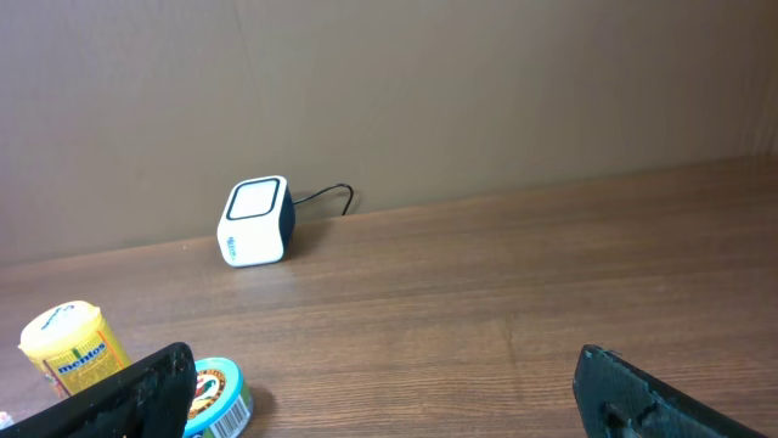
- Okay so which is closer to the fingers, the small printed barcode or the yellow bottle? Use a full sentence.
- Relative to the fingertips, the closer of the small printed barcode and the yellow bottle is the small printed barcode.
